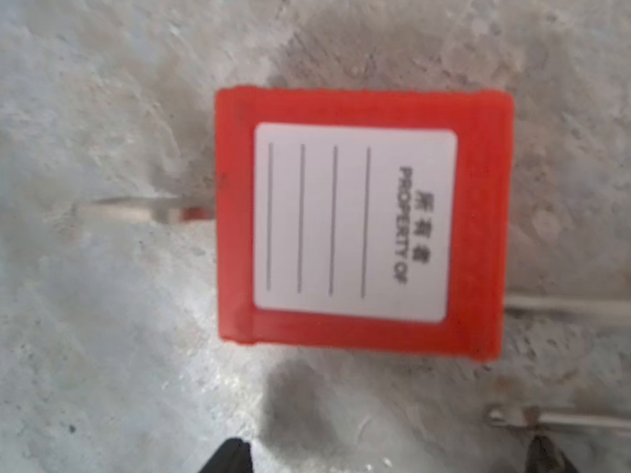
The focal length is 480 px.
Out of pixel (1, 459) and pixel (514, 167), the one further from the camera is pixel (1, 459).
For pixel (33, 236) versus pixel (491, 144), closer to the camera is pixel (491, 144).
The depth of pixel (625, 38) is 76 mm.
